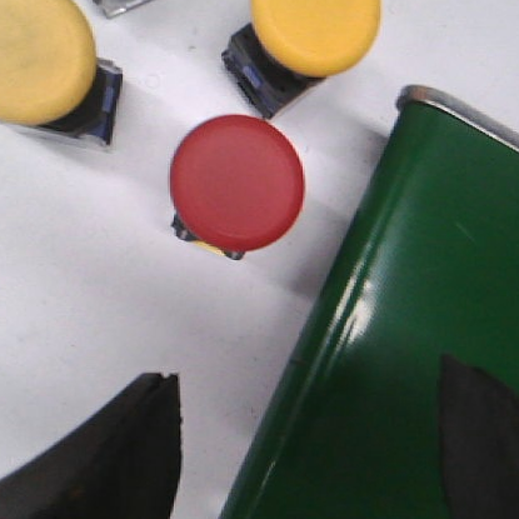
The 3D distance between the red button at (x=238, y=183) and the green conveyor belt at (x=507, y=348) comes to 10 centimeters.
Width-wise, the red button comes in at 4 centimeters.
The camera's distance to the red button comes out to 17 centimeters.
